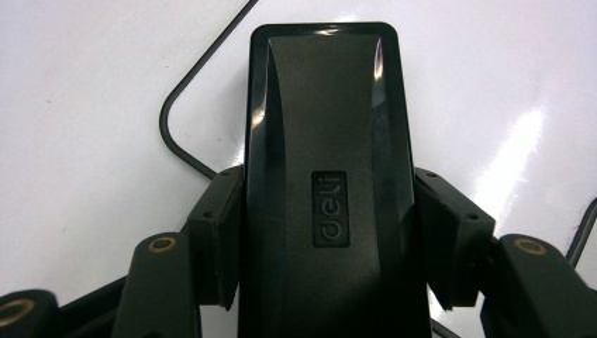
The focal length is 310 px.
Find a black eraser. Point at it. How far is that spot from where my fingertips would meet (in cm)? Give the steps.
Where the fingertips would meet: at (324, 189), depth: about 11.4 cm
Black eraser: at (327, 183), depth: about 8.1 cm
Ahead = object depth - fingertip depth = 8.1 - 11.4 = -3.3 cm
Right of the fingertips: about -0.2 cm
Down from the fingertips: about -0.4 cm
Total distance = sqrt(ahead^2 + right^2 + down^2) = sqrt((-3.3)^2 + (-0.2)^2 + (-0.4)^2) = 3.3 cm
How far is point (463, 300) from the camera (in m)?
0.068
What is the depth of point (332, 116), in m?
0.087
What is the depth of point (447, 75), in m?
0.130
